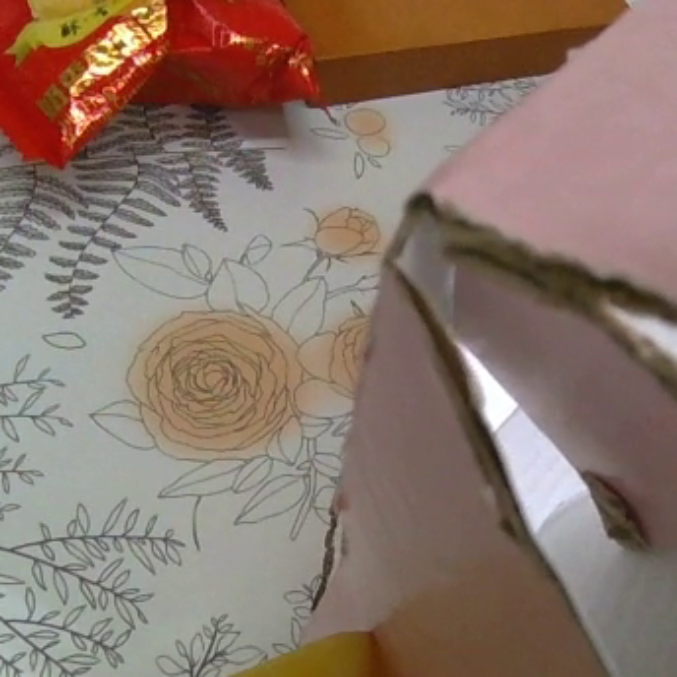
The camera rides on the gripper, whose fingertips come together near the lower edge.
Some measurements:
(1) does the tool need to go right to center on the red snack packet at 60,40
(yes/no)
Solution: no
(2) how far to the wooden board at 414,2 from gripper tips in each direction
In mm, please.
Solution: left by 8; up by 76; forward by 199
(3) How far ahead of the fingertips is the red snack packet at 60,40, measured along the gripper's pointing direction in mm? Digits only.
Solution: 131
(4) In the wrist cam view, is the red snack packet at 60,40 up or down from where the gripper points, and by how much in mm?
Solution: up by 67
